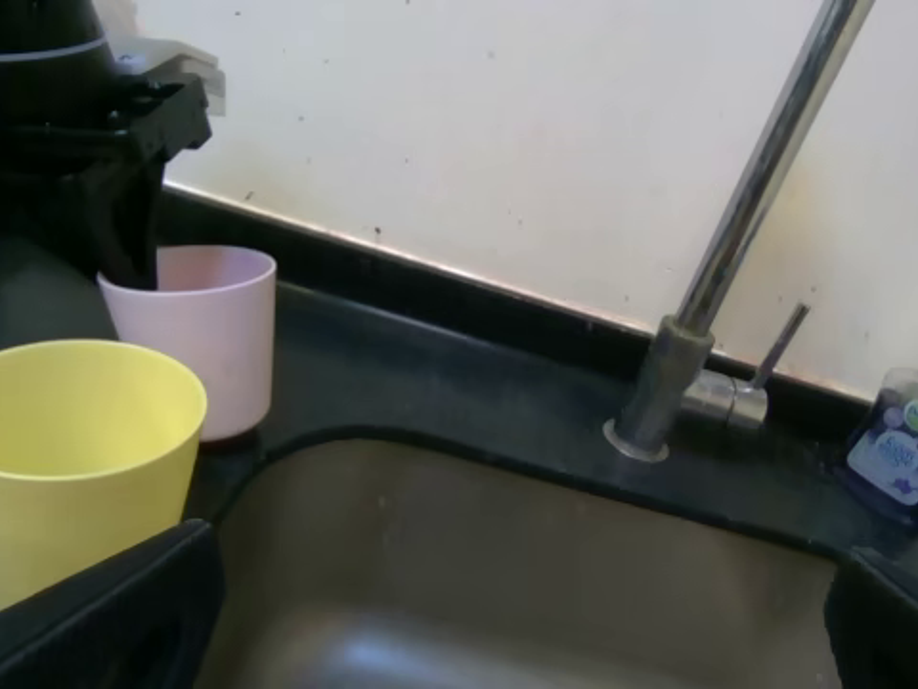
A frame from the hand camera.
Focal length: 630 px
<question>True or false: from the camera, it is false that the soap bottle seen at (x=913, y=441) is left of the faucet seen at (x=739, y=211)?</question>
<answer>true</answer>
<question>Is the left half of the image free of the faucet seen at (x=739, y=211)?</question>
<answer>yes</answer>
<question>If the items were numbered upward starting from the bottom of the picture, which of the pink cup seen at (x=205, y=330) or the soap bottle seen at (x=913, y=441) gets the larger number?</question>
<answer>the pink cup</answer>
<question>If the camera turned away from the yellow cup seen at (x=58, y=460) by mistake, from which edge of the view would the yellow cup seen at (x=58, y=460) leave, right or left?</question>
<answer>left</answer>
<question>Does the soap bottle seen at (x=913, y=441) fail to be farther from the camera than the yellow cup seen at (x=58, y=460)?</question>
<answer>no</answer>
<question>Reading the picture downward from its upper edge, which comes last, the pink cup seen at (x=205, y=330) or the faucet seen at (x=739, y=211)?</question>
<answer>the pink cup</answer>
